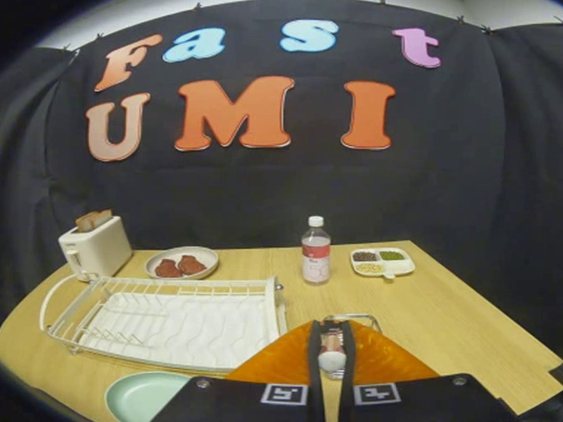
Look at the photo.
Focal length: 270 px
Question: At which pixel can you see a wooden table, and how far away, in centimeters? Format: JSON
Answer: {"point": [449, 319], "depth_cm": 42.6}

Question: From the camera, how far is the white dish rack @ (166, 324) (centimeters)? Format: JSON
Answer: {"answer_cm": 43.3}

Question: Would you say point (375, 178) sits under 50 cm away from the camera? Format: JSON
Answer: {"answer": false}

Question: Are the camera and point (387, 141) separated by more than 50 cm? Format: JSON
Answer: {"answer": true}

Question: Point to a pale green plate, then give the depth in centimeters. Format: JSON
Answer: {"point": [143, 398], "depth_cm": 23.8}

